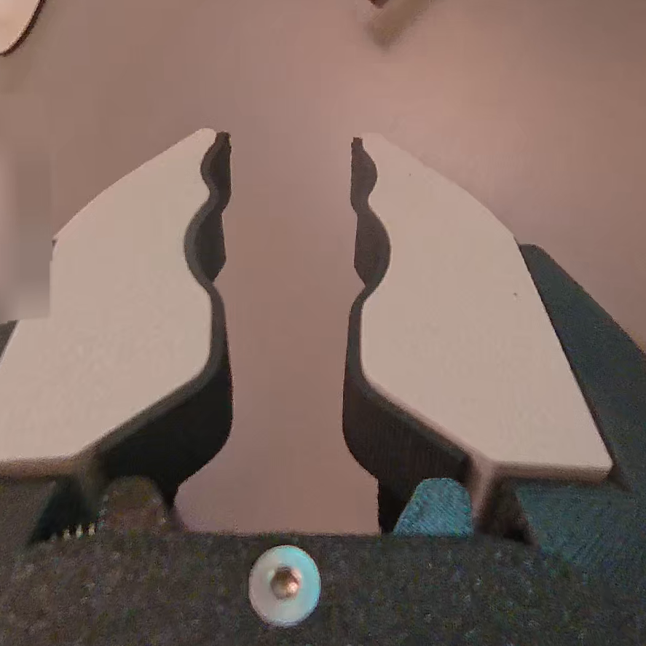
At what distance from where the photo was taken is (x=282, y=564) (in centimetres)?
5.8

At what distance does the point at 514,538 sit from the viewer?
6.9cm

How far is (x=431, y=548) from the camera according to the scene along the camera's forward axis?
0.192 ft

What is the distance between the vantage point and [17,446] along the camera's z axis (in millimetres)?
66

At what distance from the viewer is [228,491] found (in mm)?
223

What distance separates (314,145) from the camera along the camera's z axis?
0.714 feet

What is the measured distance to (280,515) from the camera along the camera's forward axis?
0.691 feet

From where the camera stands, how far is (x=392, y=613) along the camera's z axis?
0.055 metres
